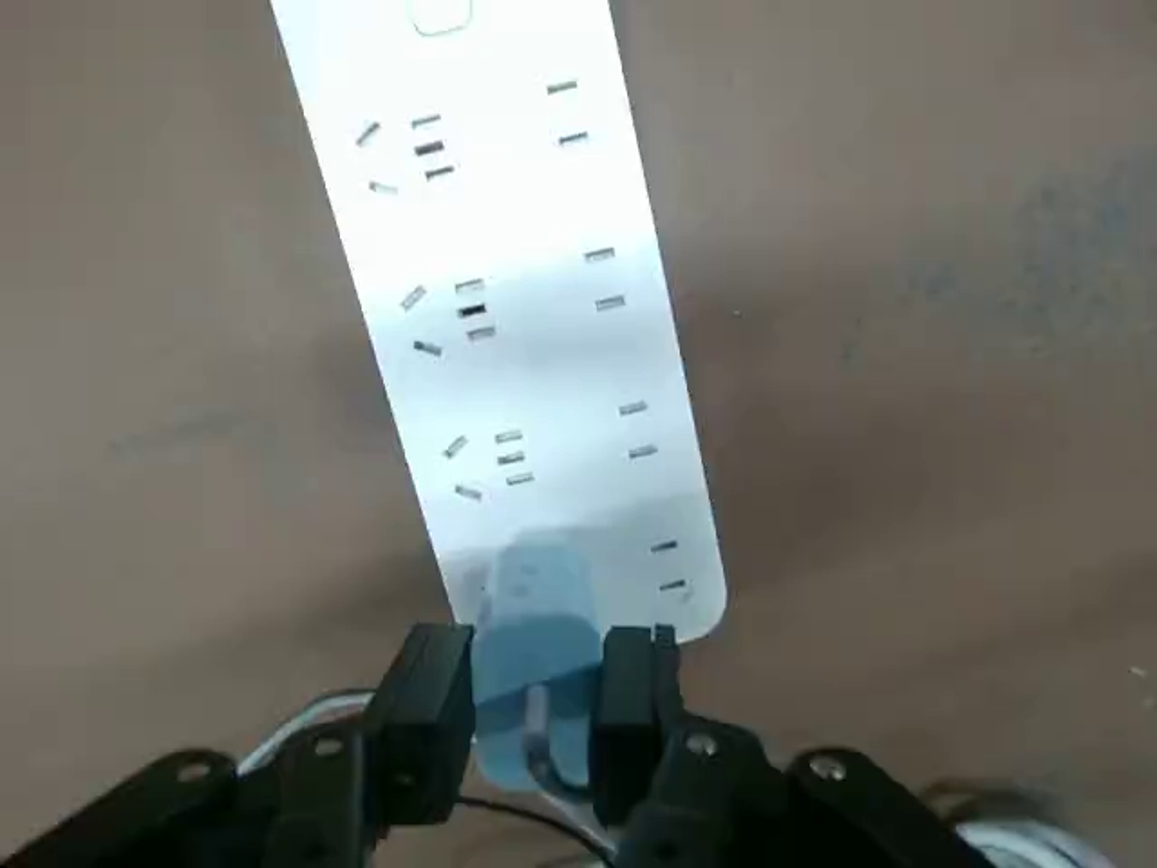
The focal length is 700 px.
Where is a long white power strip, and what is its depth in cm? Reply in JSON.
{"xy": [472, 127], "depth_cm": 17.6}
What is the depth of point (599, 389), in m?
0.19
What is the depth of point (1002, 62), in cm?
19.5
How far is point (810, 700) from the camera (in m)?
0.24
